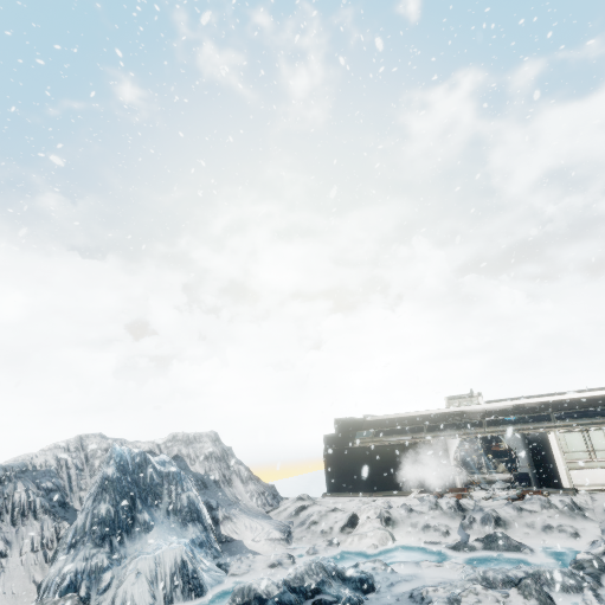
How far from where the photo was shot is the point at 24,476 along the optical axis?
19.1 meters

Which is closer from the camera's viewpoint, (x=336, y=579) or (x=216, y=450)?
(x=336, y=579)

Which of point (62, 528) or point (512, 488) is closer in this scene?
point (62, 528)

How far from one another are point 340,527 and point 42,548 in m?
12.9

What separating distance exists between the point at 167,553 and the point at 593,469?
19895mm

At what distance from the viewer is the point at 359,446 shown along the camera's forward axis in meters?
25.7

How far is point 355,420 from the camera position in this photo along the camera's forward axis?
29.6m

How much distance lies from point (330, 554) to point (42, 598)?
35.5ft

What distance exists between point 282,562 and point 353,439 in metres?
11.9

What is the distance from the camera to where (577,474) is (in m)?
19.1

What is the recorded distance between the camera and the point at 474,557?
1481 centimetres

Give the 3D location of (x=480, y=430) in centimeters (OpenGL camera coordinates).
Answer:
(1054, -757, -2247)

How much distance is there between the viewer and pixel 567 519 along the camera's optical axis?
16123 millimetres

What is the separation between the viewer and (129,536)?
16858 millimetres

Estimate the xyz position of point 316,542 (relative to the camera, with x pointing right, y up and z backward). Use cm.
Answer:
(72, -1127, -1829)

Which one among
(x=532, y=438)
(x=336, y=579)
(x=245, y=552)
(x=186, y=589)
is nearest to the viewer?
(x=336, y=579)

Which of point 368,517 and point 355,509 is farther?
point 355,509

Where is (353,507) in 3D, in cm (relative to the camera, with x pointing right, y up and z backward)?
(288, -1134, -2144)

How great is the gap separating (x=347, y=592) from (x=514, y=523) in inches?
363

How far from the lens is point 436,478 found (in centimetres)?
2290

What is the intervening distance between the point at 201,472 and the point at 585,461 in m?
21.0

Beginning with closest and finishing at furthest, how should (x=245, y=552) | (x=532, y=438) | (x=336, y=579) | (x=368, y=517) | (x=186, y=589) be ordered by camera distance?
(x=336, y=579) → (x=186, y=589) → (x=245, y=552) → (x=368, y=517) → (x=532, y=438)

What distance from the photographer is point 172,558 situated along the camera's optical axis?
46.9 feet
